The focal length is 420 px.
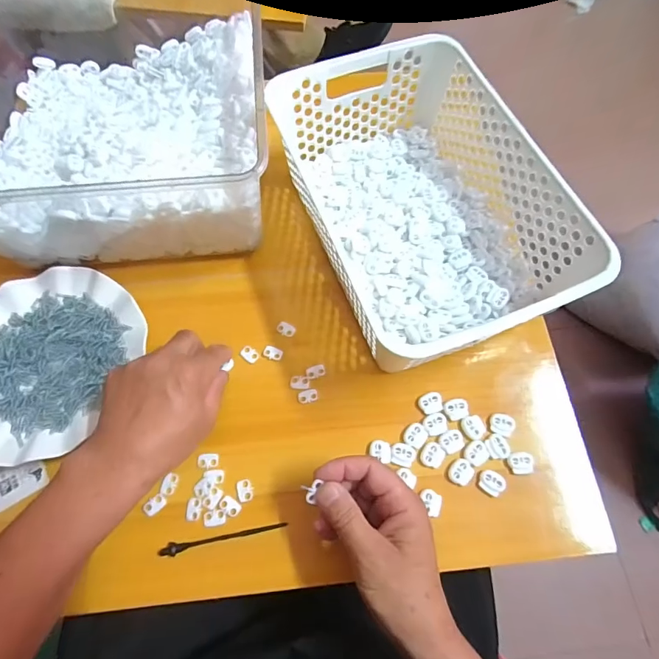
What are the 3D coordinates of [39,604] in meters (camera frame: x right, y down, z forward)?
(-0.185, 0.175, 0.266)

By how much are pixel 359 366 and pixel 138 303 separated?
0.228 meters

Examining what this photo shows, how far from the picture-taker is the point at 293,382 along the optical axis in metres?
0.405

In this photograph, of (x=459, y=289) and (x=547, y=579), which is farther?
(x=547, y=579)

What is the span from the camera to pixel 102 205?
0.363 metres

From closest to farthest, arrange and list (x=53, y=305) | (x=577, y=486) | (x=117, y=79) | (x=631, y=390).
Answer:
(x=577, y=486), (x=53, y=305), (x=117, y=79), (x=631, y=390)

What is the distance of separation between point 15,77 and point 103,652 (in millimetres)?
609

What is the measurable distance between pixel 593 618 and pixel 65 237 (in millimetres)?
1089

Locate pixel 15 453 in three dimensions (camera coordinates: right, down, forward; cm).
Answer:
(-27.3, 10.8, 36.3)

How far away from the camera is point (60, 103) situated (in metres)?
0.488

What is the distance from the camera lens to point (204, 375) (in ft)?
1.113

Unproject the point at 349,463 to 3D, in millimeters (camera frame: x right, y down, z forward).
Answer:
(15, 103, 321)

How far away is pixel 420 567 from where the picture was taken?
0.921 feet

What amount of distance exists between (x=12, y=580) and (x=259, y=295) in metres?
0.292

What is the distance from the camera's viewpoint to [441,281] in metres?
0.416

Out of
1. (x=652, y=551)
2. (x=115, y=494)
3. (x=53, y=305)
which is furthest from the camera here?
(x=652, y=551)

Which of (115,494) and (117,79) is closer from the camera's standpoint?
(115,494)

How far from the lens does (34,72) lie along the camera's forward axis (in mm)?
494

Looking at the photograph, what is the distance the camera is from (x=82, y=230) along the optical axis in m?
0.429

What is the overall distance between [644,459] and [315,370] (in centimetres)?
78.5

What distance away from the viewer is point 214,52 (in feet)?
1.508

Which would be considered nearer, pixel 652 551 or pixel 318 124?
pixel 318 124

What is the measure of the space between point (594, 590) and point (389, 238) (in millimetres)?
854
